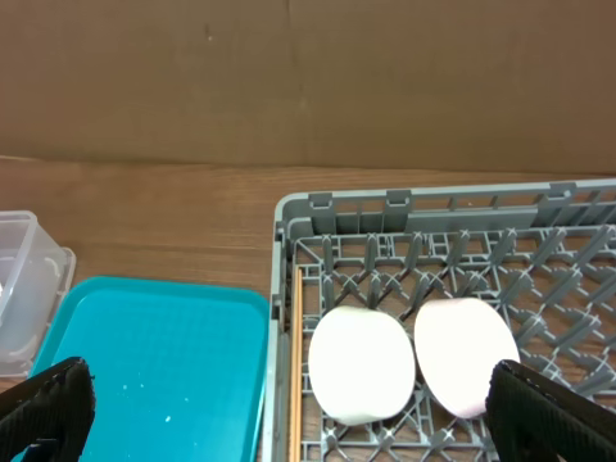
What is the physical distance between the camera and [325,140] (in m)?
0.635

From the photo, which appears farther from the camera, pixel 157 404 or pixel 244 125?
pixel 244 125

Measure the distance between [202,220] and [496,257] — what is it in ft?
1.382

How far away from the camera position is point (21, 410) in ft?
0.225

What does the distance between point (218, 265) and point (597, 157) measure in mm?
556

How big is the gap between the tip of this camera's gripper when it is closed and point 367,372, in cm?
32.5

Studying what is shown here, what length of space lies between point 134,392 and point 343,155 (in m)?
0.445

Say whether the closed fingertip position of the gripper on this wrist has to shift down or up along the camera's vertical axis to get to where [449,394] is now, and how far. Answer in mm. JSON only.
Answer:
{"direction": "down", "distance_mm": 118}

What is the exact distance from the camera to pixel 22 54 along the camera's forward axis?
561 millimetres

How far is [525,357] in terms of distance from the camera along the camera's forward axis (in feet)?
1.597

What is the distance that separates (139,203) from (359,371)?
0.464 m

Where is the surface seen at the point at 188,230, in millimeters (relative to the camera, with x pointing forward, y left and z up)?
(635, 185, 1)

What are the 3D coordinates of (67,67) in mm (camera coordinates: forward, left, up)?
(571, 342, 233)

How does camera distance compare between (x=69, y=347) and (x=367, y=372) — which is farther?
(x=69, y=347)

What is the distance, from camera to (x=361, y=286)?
0.552 metres

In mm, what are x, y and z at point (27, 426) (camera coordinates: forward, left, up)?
(70, 49, -34)

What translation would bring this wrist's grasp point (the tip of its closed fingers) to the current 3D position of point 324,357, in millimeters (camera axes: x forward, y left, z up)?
(312, -20, -89)

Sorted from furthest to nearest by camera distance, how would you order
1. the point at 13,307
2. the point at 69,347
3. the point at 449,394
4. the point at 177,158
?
the point at 177,158 → the point at 69,347 → the point at 13,307 → the point at 449,394

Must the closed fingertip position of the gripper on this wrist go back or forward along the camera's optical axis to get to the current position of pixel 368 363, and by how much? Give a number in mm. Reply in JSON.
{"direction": "forward", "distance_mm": 305}

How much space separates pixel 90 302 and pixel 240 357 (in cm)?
23.8

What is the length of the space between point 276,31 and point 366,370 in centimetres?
39.2

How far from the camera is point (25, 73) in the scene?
1.934ft

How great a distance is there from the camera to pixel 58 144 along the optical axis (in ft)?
2.352

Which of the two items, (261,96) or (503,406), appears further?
(261,96)

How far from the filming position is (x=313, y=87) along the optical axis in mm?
555

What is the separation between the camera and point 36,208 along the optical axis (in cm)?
68.5

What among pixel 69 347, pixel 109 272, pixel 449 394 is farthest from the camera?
pixel 109 272
